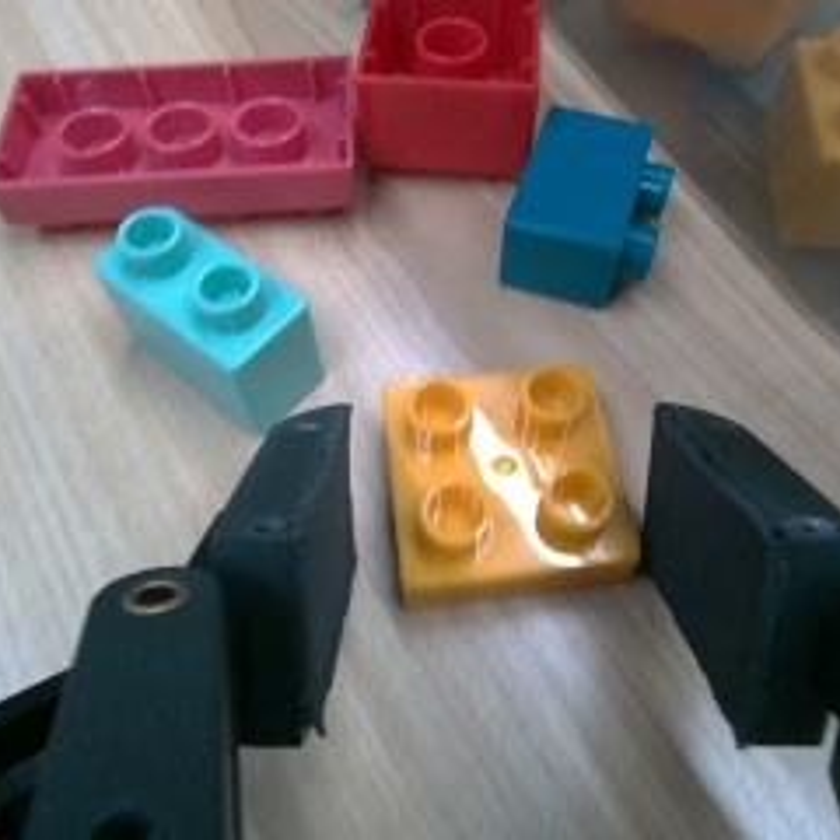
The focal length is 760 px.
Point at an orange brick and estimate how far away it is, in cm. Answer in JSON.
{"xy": [516, 519], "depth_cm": 9.7}
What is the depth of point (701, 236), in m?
0.140
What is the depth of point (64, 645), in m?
0.103
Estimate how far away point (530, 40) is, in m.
0.135
